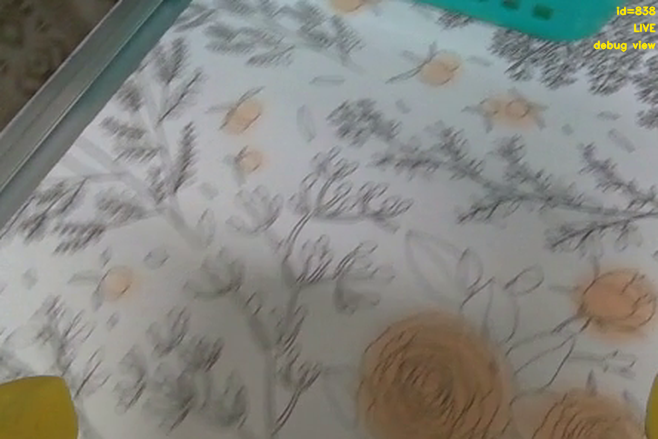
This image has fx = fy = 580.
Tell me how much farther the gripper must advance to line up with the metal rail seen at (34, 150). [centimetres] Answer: 12.3 cm.
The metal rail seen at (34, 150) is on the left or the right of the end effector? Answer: Left.
